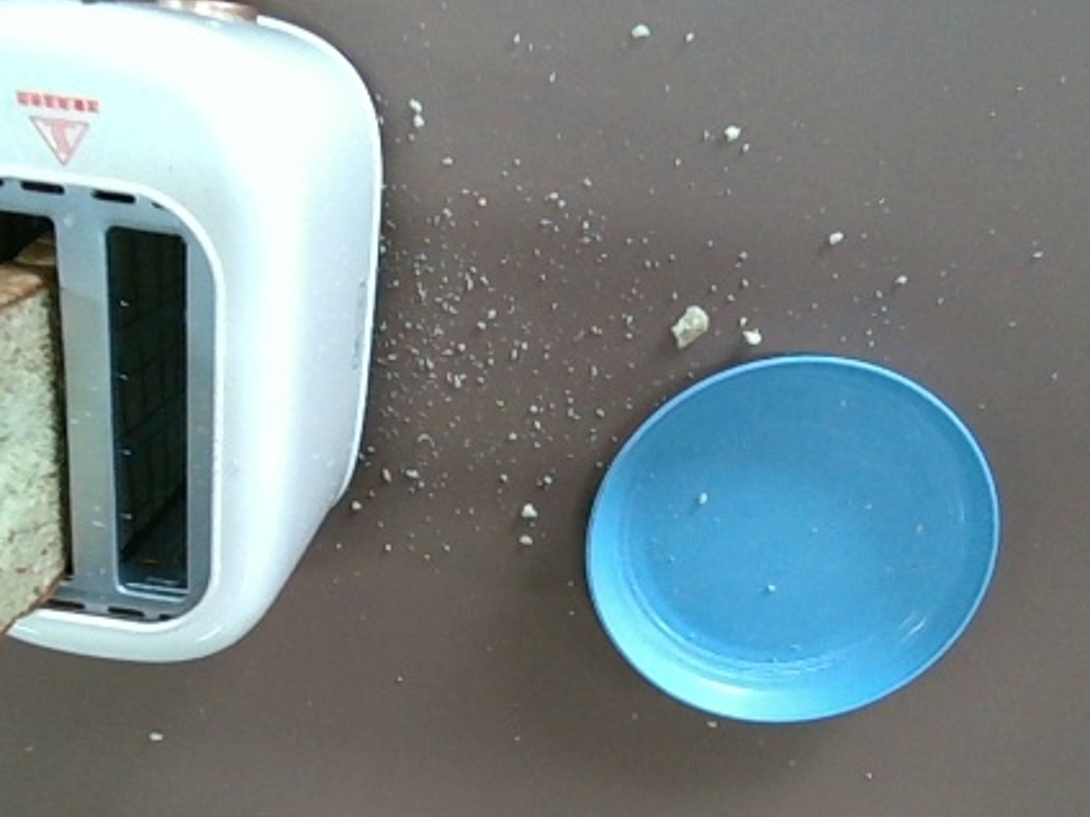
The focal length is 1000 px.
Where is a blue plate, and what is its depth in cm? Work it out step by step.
Position in the image: (795, 540)
Opposite edges: (587, 539), (1001, 539)
Size in pixels = 1001 - 587 = 414 px
Physical size ~ 19.8 cm
Depth = focal length * physical size / size in pixels = 1000 * 19.8 / 414 = 47.8 cm
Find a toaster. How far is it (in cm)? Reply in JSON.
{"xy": [281, 186], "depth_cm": 30.6}
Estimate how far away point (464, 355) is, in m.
0.477
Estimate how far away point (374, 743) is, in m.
0.571
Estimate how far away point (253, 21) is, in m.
0.380
